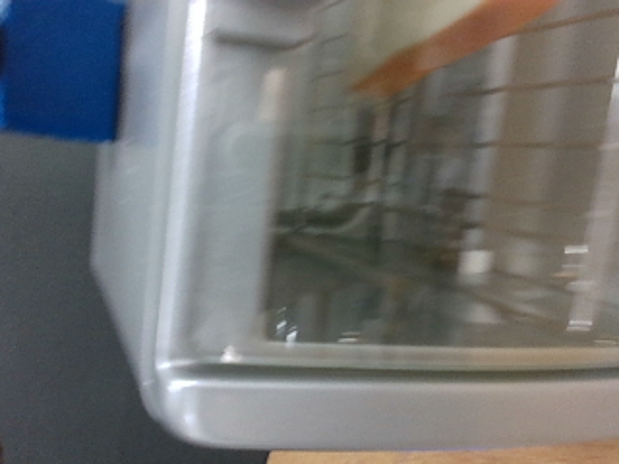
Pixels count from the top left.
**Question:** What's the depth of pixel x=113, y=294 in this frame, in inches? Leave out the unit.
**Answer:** 8.7

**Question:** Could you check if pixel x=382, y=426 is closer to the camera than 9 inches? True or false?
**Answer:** true

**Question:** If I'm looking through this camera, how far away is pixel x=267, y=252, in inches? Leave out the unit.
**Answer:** 5.7

